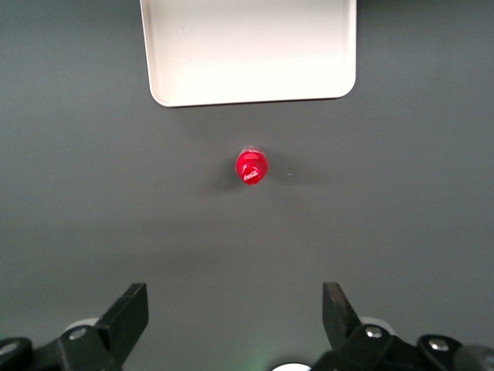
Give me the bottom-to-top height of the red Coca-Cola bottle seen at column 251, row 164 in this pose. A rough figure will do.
183 mm
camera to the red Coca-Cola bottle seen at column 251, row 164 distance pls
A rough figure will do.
418 mm
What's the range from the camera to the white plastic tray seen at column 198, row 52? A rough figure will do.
543 mm
